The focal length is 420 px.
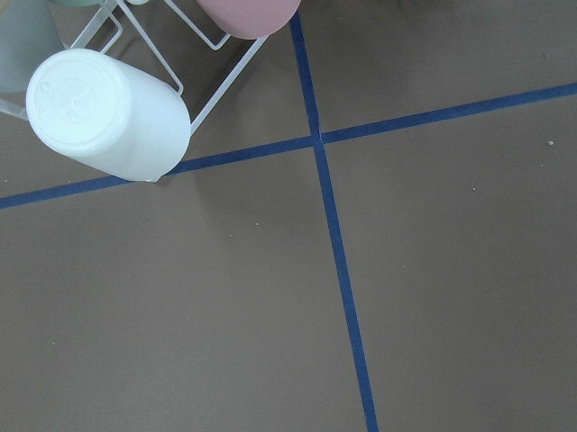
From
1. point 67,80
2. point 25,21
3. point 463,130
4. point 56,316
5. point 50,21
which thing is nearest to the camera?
point 67,80

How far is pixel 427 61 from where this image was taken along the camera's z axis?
0.365 metres

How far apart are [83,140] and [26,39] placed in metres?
0.117

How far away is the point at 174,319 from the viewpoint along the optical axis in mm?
383

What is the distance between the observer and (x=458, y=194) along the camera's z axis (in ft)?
1.202

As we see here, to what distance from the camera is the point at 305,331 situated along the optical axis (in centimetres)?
37.7

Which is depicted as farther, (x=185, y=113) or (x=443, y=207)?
(x=443, y=207)

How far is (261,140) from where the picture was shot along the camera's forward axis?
0.375 meters

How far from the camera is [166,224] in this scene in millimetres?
382

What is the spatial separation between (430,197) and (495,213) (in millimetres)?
58

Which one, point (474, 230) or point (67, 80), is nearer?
point (67, 80)

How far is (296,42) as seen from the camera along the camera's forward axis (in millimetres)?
371

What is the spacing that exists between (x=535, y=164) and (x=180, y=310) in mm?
340

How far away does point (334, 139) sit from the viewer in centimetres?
37.1

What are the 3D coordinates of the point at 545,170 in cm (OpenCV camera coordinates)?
(22.3, -4.1, 36.2)

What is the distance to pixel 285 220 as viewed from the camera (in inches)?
14.79

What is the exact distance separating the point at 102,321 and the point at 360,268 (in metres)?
0.242

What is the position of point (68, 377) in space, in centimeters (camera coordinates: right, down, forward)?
(-20.5, 15.0, 39.1)

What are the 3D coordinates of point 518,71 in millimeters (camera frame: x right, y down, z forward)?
(199, -127, 361)

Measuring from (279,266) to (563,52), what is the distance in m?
0.309

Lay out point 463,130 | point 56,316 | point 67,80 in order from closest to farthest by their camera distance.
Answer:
1. point 67,80
2. point 463,130
3. point 56,316

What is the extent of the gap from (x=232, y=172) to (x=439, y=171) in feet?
0.601
